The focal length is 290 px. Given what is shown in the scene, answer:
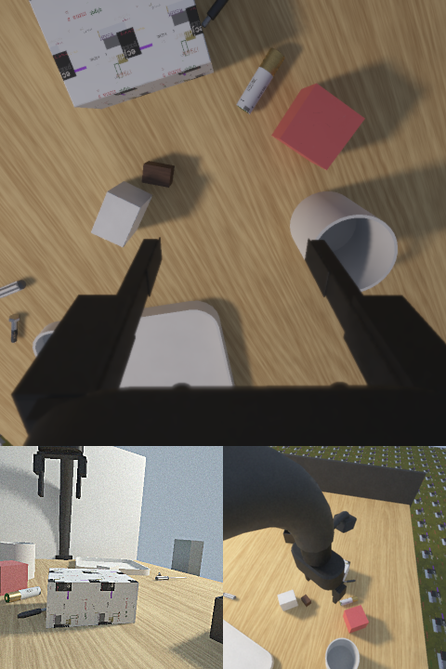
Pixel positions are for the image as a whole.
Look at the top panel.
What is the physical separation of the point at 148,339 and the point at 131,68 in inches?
14.15

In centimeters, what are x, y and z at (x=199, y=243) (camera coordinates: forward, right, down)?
(38.9, -3.1, 2.6)

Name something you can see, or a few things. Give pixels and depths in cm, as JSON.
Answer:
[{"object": "mug", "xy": [347, 237], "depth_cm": 38.0}, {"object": "box", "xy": [123, 46], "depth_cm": 25.6}, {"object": "plug", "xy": [214, 11], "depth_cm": 29.4}, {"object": "block", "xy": [158, 174], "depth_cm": 33.5}, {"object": "battery", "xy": [260, 80], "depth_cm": 30.7}]

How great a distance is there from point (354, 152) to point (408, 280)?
7.79 inches

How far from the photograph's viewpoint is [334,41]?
310mm

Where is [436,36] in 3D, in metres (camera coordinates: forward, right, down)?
(0.307, 0.223, -0.195)

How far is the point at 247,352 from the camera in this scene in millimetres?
450

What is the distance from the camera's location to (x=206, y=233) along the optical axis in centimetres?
38.5

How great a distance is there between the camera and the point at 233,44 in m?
0.31

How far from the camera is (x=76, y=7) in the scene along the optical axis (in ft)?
0.81

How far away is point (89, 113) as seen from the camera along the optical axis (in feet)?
1.10

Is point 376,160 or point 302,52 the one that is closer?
point 302,52

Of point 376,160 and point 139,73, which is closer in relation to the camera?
point 139,73

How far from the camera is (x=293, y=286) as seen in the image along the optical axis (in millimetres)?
410

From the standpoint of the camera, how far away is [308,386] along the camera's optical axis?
6.0cm

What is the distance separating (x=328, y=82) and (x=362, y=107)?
0.05 metres

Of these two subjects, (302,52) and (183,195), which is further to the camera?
(183,195)
